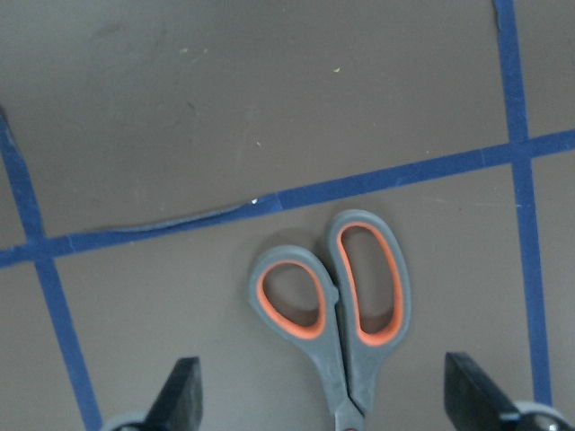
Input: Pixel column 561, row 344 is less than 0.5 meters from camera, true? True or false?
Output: true
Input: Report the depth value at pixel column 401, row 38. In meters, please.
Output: ~0.194 meters
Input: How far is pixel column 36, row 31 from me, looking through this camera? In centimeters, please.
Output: ~18.7 centimeters
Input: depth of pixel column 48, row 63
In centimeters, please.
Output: ~19.0 centimeters
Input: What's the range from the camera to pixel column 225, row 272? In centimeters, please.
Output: ~21.0 centimeters
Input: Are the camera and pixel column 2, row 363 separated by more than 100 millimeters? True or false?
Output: true
